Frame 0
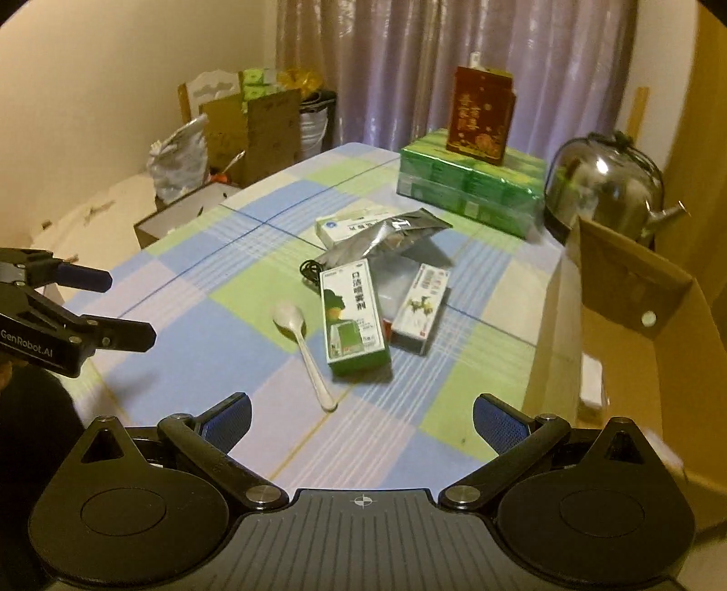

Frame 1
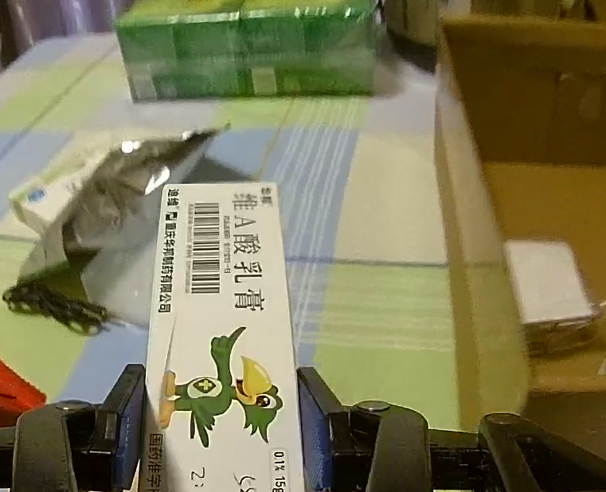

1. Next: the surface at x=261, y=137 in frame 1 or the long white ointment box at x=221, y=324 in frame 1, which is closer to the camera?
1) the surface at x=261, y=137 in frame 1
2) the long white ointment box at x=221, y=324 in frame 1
2
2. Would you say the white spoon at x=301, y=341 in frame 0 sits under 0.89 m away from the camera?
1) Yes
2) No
1
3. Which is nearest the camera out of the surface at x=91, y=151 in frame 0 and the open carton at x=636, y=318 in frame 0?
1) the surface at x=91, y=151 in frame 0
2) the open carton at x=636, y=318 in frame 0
2
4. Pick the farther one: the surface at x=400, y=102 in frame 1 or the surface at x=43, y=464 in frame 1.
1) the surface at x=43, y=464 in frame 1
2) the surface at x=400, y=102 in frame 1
2
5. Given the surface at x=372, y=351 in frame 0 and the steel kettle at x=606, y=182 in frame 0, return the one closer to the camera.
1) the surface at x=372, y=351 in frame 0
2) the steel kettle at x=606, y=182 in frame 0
1
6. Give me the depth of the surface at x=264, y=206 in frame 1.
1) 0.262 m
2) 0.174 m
2
